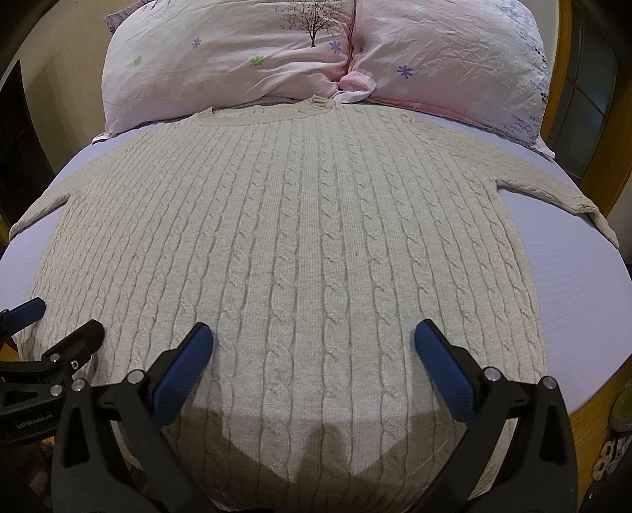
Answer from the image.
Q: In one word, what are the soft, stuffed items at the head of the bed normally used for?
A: Sleeping
Q: How far back from the lens is the sweater near 507,283? [cm] No need to be exact.
A: 15cm
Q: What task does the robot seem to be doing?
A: It seems to be getting ready to fold the garment laid out on the bed.
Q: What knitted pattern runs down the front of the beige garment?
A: Vertical columns of twisted cable knit run down it.
Q: Roughly how much farther back than pixel 252,328 is pixel 396,210? [cm] No need to be exact.
A: 6cm
